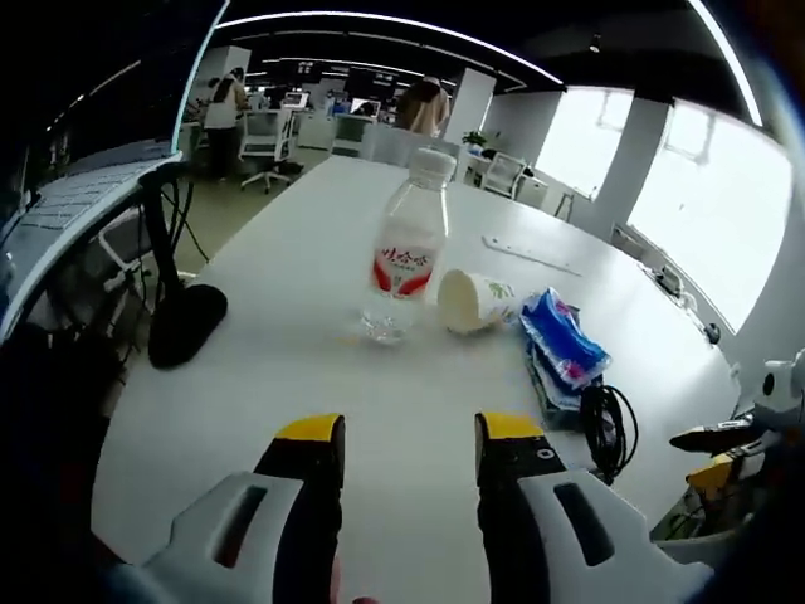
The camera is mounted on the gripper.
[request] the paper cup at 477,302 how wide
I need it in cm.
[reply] 6.1 cm.
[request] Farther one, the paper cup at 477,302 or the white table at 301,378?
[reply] The paper cup.
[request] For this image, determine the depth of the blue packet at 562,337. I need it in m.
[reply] 0.285 m.
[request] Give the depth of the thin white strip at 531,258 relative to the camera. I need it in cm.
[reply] 54.8 cm.
